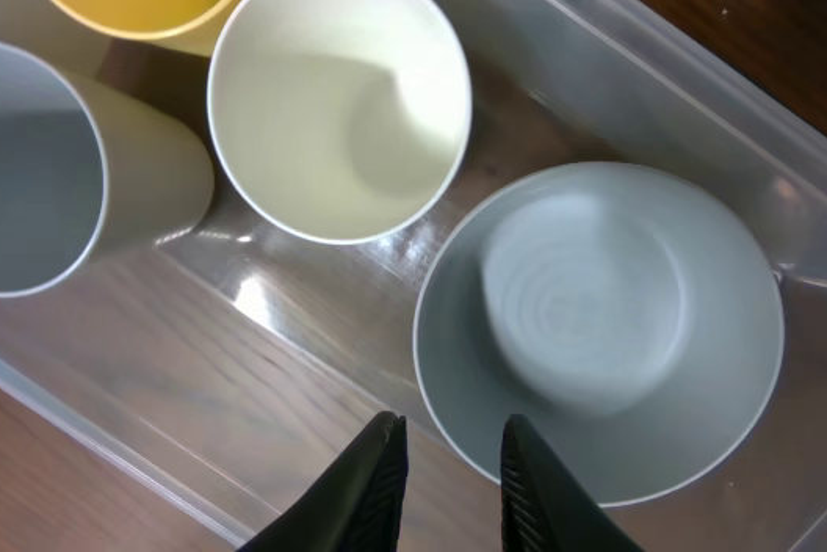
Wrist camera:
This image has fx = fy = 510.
fingertip plane to the bowl seen at (600, 311) (millimeters) ... 124
side shift to align with the bowl seen at (600, 311) (millimeters; count right as positive) ... 66
